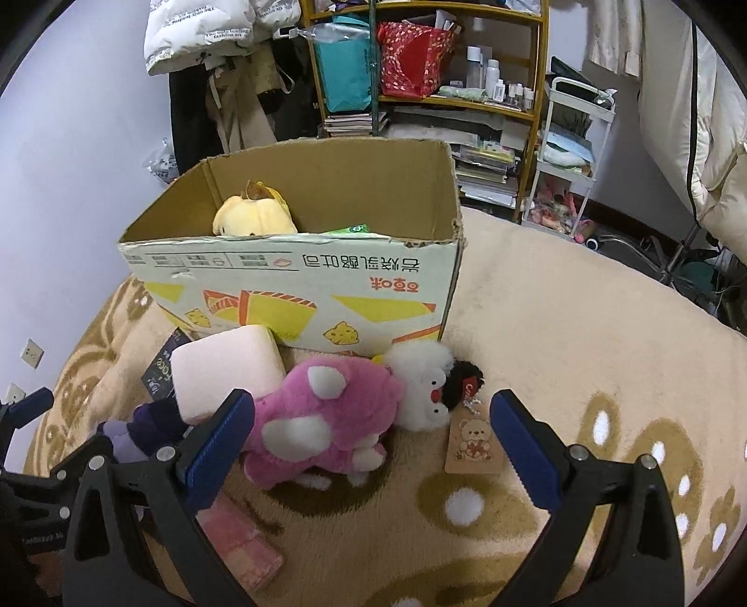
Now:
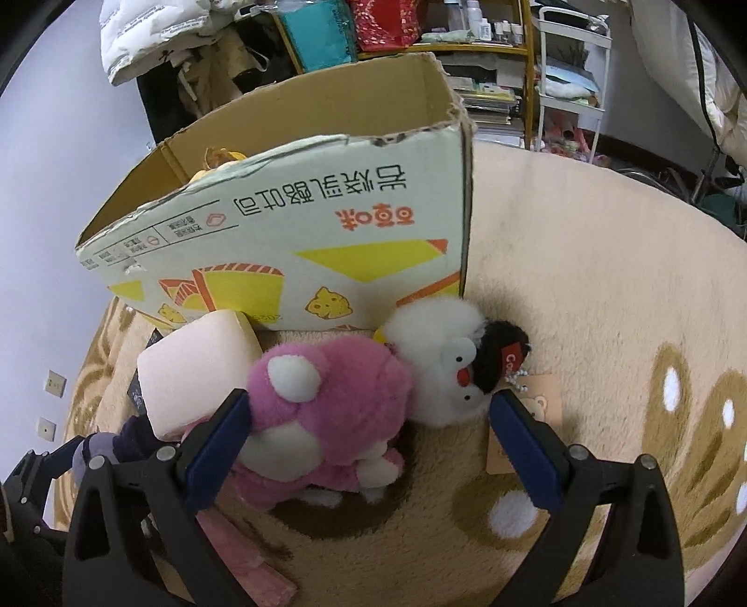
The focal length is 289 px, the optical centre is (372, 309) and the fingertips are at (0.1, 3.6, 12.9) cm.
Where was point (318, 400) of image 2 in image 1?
[341, 398]
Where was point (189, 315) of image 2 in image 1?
[216, 323]
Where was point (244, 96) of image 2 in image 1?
[289, 142]
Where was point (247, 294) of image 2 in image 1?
[281, 317]
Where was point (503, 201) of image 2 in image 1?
[483, 265]
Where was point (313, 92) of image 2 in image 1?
[346, 154]
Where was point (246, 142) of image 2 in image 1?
[279, 181]
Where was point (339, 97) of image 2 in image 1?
[366, 164]
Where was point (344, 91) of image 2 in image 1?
[371, 160]
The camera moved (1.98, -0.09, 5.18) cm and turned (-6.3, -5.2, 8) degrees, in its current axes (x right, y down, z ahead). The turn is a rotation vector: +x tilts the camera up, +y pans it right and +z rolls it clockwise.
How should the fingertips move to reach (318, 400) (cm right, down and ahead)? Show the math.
In image 1: (341, 398)
Lens distortion: small
Corrected for the turn = (341, 398) rotated by (6.3, 5.2, -8) degrees = (378, 366)
Shift in x = 378 - 318 = 60 px
Pixels from centre = 378 - 372 = 6 px
Depth = (focal length * move right - pixels from centre * move ahead) / shift = (289 * 1.98 - 6 * 5.18) / 60 = (572.22 - 31.08) / 60 = 541.14 / 60 = 9.0 cm
Right of the camera ~ -1.8 cm
Down from the camera ~ 3.0 cm
Offset = (right, down, depth) - fingertips = (-1.8, 3.0, 9.0) - (0.1, 3.6, 12.9) = (-1.9, -0.6, -3.9) cm
Between the fingers? maybe
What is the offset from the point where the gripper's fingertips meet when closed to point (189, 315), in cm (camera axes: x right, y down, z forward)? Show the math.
In image 1: (216, 323)
Lens distortion: too large to triangulate
Depth by eye ~ 16.8 cm
Right of the camera ~ -12.5 cm
Down from the camera ~ 0.4 cm
Offset = (right, down, depth) - fingertips = (-12.5, 0.4, 16.8) - (0.1, 3.6, 12.9) = (-12.6, -3.2, 3.9) cm
Between the fingers? no
